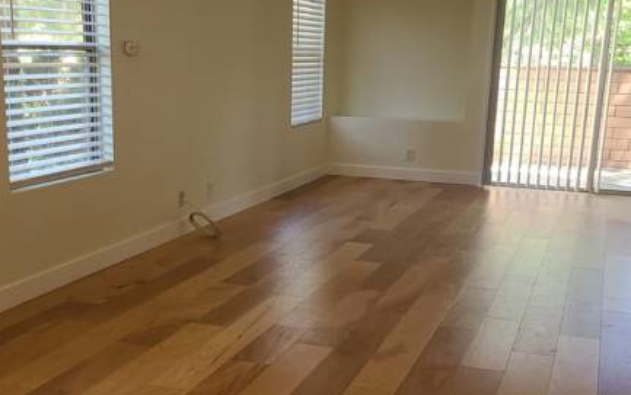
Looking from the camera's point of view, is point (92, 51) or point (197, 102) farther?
point (197, 102)

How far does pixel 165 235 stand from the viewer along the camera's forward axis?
15.4ft

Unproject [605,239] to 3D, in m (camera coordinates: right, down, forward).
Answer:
(2.12, 0.31, 5.00)

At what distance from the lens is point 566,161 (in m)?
6.81

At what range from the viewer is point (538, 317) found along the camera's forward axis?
3516 millimetres

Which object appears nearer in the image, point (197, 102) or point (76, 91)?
point (76, 91)

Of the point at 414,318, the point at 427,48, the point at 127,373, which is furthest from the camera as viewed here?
the point at 427,48

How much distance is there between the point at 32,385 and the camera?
2.70m

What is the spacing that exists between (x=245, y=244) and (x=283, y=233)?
393mm

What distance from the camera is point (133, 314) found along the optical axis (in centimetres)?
344

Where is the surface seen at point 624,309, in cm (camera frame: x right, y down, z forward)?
(164, 59, 363)

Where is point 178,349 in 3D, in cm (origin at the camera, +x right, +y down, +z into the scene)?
(-60, 66, 305)

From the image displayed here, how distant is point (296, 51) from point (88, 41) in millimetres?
2875

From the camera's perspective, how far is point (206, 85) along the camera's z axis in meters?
5.04

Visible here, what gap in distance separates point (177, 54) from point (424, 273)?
2195mm

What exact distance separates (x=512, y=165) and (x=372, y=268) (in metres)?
3.36

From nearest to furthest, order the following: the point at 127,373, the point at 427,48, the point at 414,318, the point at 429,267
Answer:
the point at 127,373 < the point at 414,318 < the point at 429,267 < the point at 427,48

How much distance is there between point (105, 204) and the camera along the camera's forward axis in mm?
4123

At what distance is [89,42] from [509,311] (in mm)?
2756

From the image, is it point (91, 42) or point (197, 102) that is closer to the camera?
point (91, 42)

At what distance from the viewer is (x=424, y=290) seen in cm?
387

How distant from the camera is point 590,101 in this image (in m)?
6.59

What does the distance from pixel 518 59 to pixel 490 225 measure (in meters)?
2.19
